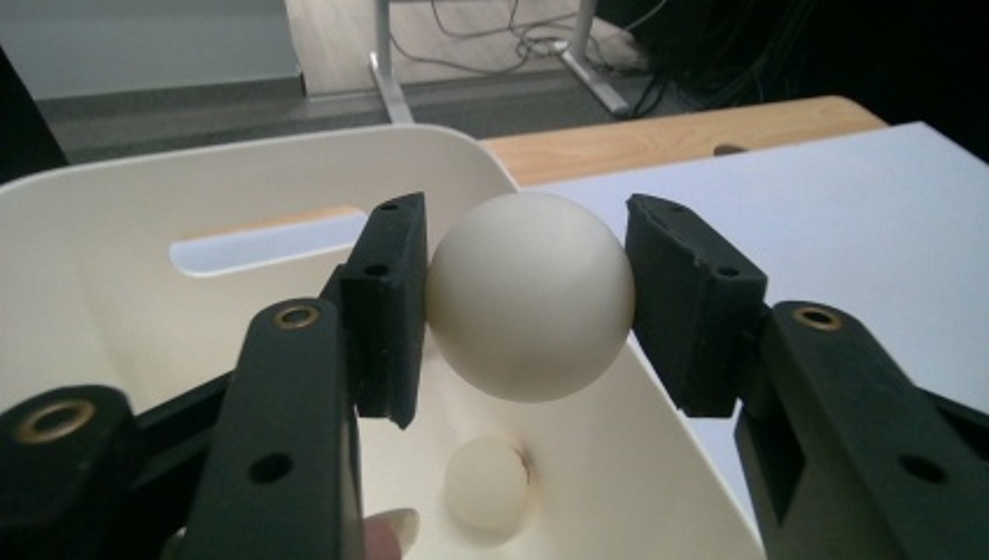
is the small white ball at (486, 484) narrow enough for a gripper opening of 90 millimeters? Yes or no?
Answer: Yes
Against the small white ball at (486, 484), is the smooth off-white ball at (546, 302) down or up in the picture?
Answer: Up
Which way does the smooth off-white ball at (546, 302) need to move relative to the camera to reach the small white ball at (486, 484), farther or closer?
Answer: Farther
